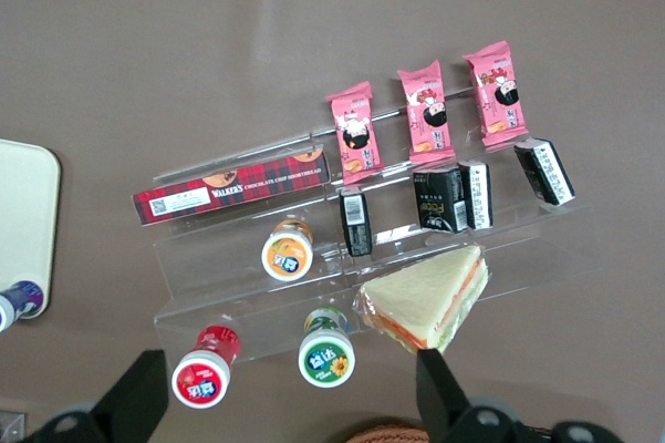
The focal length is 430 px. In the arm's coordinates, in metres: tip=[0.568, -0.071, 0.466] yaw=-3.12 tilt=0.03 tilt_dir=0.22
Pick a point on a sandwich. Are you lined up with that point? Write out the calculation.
Sandwich: pixel (419, 305)
Where the gripper would land: (327, 202)
Error right in the picture ≈ 0.091 m
Error up in the picture ≈ -0.076 m
Picture right, in the arm's axes = (cos(yaw), sin(yaw)) = (cos(-3.12), sin(-3.12)) = (-1.000, -0.022)
Picture up, in the arm's axes = (-sin(yaw), cos(yaw)) = (0.022, -1.000)
Move = error right × picture right + error up × picture up = 0.091 × (-1.000, -0.022) + (-0.076) × (0.022, -1.000) = (-0.093, 0.074) m
New position = tip + move = (0.568, -0.071) + (-0.093, 0.074) = (0.475, 0.003) m
Distance to move = √((-0.093)² + 0.074²) = 0.119 m
Lined up (within 0.02 m)? 0.119 ≥ 0.02, so no
